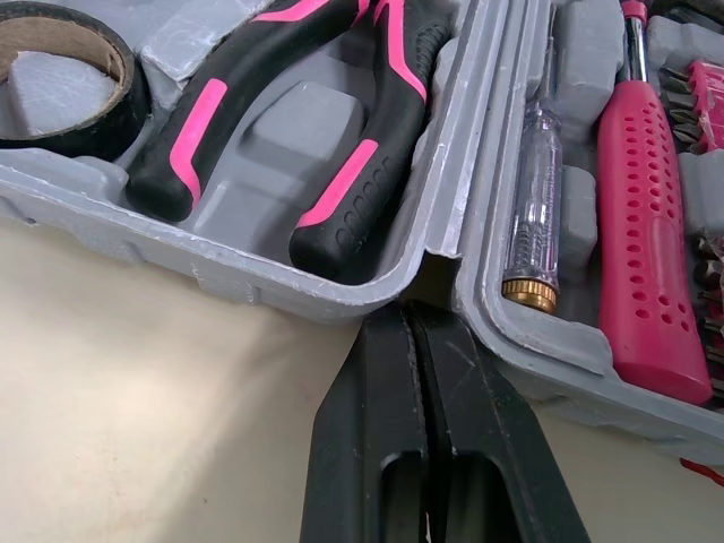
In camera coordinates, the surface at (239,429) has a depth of 9 centimeters.
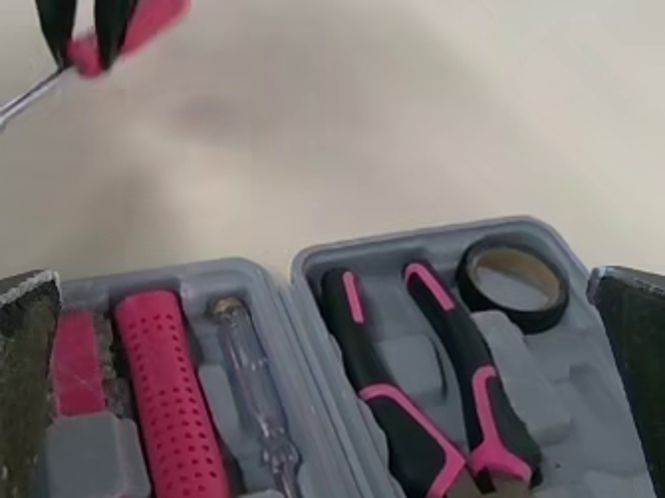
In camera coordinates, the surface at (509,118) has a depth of 43 centimeters.
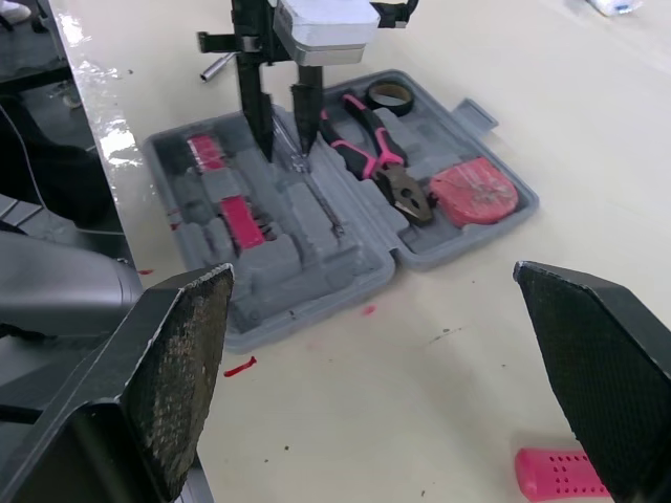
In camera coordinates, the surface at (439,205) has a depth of 30 centimeters.
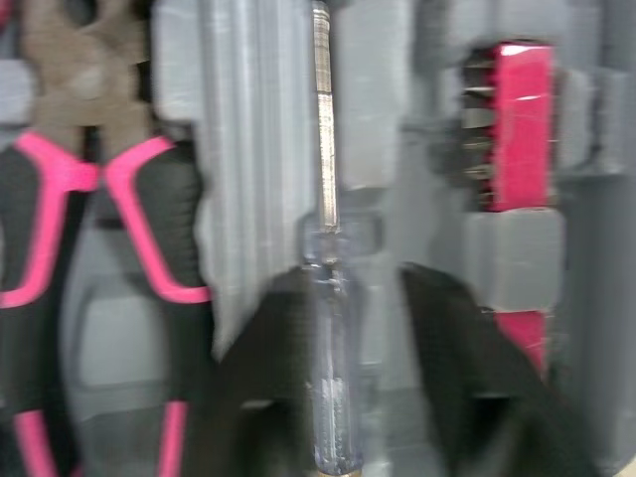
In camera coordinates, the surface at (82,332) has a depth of 10 centimeters.
